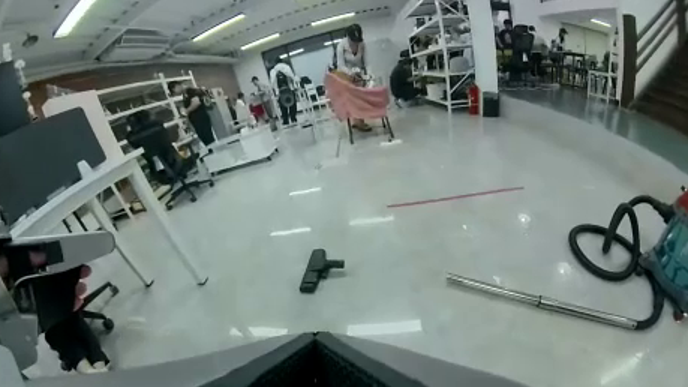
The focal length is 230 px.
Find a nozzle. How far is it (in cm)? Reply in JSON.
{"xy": [321, 270], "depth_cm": 100.0}
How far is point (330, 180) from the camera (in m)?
1.908
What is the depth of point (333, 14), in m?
4.543
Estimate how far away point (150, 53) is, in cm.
332.6
